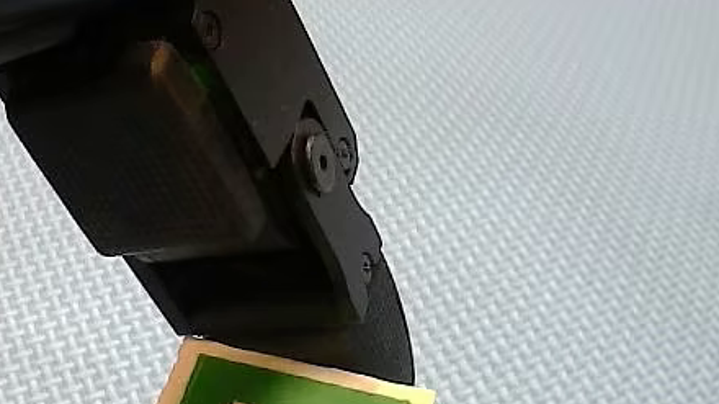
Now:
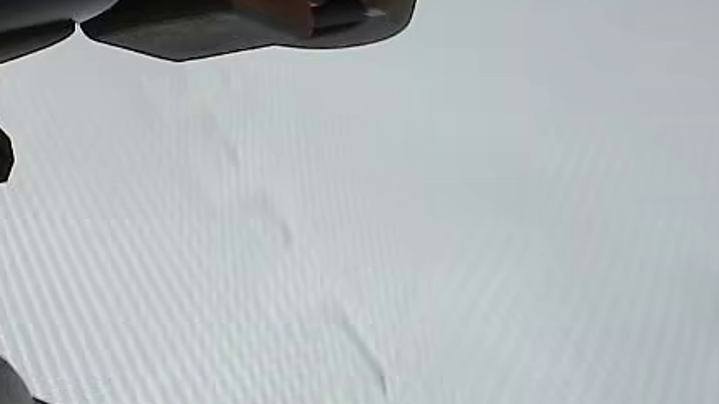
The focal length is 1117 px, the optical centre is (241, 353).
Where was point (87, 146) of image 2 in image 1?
hidden
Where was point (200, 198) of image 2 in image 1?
hidden
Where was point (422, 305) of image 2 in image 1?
[420, 246]
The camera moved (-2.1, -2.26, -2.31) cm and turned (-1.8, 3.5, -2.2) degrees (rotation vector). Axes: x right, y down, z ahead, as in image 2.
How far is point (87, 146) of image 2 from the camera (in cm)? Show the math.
Same point in image 1: hidden, so can't triangulate
Estimated depth: about 37.1 cm
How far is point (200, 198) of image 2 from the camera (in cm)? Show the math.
Same point in image 1: hidden, so can't triangulate
Estimated depth: about 35.2 cm
